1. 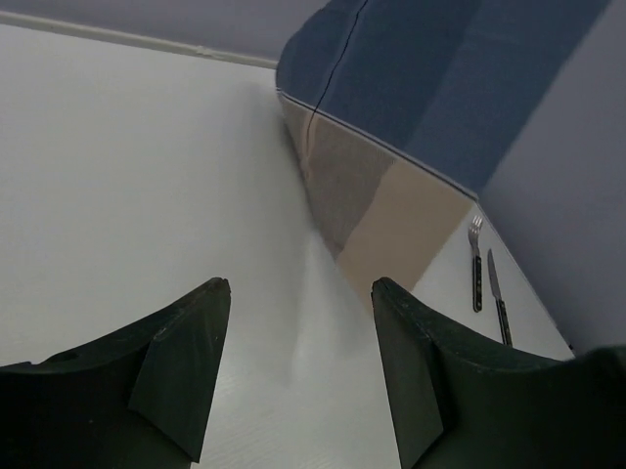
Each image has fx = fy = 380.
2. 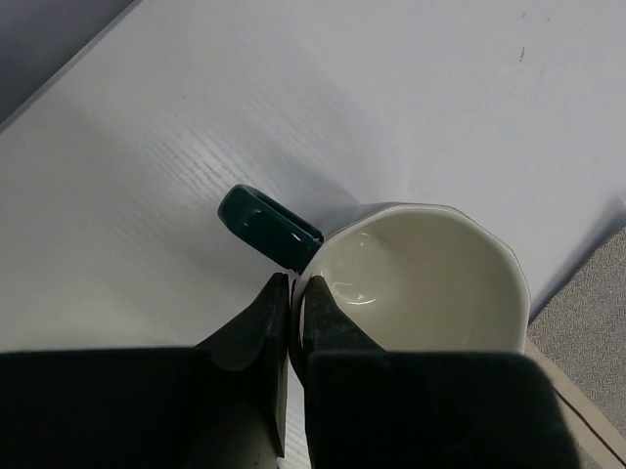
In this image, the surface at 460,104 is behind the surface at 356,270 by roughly 2.9 inches.
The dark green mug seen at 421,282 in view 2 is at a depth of 6.6 inches.
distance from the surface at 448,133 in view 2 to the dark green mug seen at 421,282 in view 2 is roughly 5.4 inches
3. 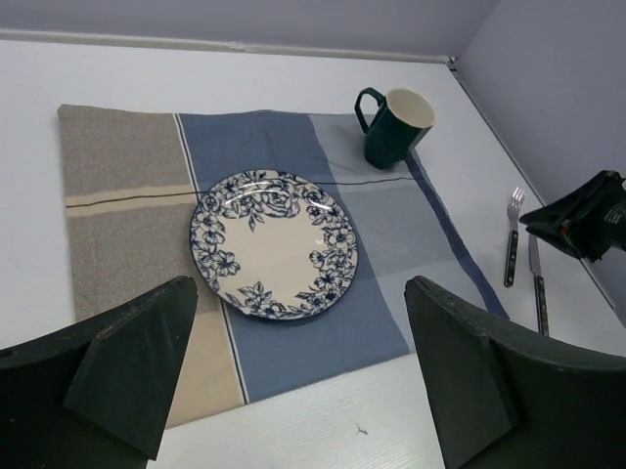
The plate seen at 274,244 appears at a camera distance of 19.5 inches.
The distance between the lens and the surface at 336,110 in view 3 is 26.3 inches.
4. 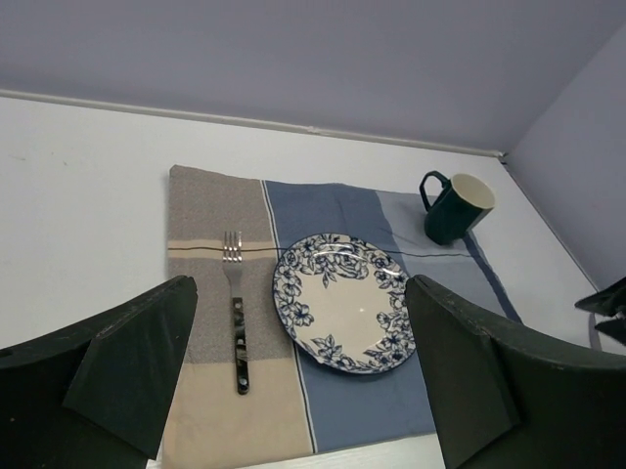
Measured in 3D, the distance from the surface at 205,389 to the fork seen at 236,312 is 3.8 inches.
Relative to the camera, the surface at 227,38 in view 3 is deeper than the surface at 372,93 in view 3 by 4.3 inches.
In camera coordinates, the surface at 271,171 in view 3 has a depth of 21.0 inches.
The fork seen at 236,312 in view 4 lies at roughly 18.3 inches from the camera.
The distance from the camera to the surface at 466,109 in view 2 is 10.4 inches.
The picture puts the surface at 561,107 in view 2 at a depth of 11.2 inches.
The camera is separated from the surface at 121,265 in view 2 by 8.2 inches.
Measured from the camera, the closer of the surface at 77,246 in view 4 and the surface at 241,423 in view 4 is the surface at 241,423 in view 4.
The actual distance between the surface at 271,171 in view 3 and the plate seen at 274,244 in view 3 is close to 4.3 inches.
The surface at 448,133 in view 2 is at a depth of 10.2 inches.
